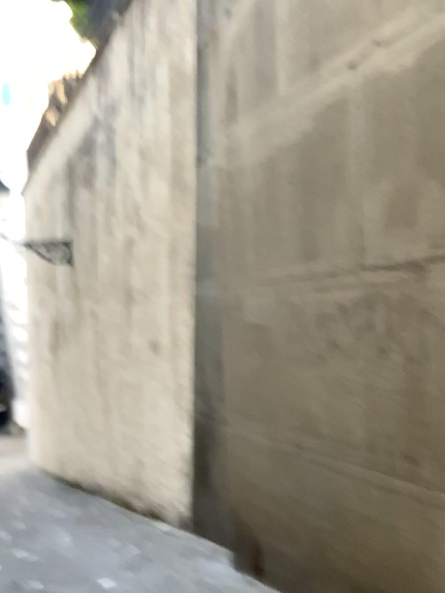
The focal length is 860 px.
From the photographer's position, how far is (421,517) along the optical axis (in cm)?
366

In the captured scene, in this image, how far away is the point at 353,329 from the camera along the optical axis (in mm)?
4220

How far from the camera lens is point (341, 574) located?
4465mm

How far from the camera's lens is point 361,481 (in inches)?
166

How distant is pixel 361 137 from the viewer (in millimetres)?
4038

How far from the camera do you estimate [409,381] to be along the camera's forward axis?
3721 millimetres

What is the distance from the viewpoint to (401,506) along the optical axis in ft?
12.5
